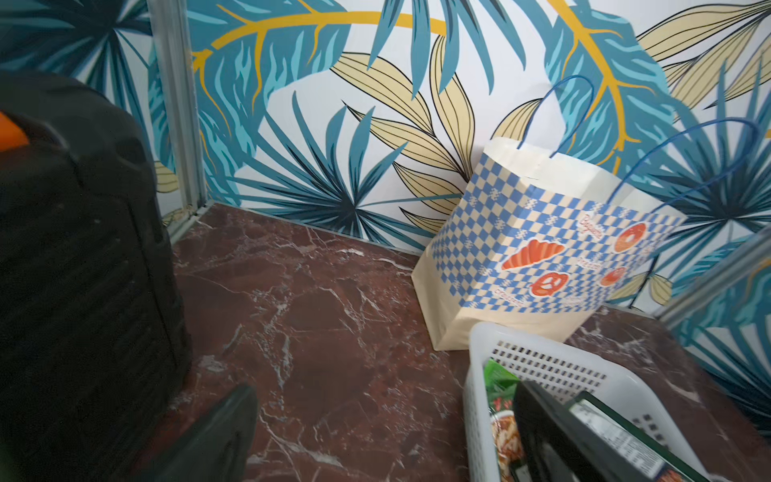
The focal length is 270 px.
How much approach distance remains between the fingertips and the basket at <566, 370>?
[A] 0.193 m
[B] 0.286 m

A

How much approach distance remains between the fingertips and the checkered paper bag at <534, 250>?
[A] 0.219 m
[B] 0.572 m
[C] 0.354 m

A

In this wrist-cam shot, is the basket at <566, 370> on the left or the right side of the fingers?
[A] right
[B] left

A

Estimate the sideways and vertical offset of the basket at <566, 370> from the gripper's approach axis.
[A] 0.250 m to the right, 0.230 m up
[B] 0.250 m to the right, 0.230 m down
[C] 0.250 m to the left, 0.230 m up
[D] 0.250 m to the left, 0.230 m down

B

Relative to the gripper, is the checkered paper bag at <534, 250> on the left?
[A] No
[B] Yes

A

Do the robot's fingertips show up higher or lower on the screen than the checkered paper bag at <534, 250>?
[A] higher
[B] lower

B

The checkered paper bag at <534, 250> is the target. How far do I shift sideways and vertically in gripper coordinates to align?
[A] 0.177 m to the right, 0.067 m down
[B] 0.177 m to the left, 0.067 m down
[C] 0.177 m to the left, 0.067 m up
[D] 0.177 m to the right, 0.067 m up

A

